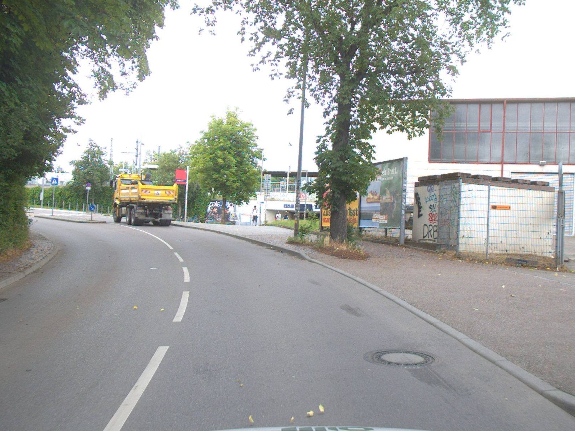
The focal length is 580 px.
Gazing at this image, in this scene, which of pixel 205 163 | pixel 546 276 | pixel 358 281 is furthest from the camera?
pixel 205 163

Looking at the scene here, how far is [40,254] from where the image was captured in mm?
17997

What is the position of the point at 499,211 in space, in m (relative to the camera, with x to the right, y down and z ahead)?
(7.64, -0.14, 20.80)

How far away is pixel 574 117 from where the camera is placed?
38387mm

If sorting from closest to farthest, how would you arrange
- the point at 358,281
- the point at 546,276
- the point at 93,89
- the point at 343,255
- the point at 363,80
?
1. the point at 358,281
2. the point at 546,276
3. the point at 343,255
4. the point at 363,80
5. the point at 93,89

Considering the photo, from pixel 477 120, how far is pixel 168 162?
134 feet

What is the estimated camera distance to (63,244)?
933 inches

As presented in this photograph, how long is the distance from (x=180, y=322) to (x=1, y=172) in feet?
35.0

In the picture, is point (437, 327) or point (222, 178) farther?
point (222, 178)

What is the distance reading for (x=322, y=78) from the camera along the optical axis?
58.7ft

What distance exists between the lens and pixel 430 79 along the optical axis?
18496mm

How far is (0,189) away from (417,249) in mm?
13639

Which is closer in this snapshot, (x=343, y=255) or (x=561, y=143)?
(x=343, y=255)

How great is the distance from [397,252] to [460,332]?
12296mm

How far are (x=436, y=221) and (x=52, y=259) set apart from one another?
13.3 meters

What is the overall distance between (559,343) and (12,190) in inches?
606

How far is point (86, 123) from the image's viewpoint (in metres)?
21.7

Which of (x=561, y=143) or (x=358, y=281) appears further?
(x=561, y=143)

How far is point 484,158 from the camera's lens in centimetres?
4002

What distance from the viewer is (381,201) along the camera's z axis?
24142mm

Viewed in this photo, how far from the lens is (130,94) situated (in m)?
23.1

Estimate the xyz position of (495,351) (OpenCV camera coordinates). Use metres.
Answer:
(2.29, 1.43, 6.36)

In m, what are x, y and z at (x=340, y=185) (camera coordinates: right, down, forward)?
(1.75, -0.95, 19.31)
